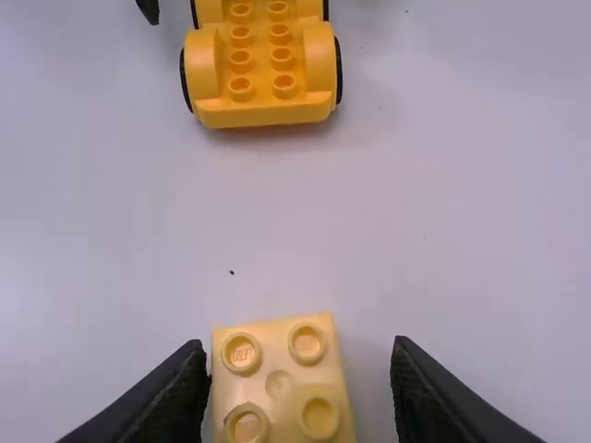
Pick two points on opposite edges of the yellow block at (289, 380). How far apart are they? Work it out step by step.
Actual size: about 3.2 cm
Endpoints: (212, 386), (344, 377)
Size in pixels = sqrt((344 - 212)^2 + (386 - 377)^2) = 132 px
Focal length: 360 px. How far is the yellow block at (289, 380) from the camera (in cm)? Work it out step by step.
Depth = focal length * actual size / size in pixels = 360 * 3.2 / 132 = 8.7 cm
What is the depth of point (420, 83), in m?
0.165
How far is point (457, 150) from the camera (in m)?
0.146
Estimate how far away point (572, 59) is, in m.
0.170
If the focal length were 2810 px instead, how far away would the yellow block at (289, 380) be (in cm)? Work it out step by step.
Depth = focal length * actual size / size in pixels = 2810 * 3.2 / 132 = 68.1 cm
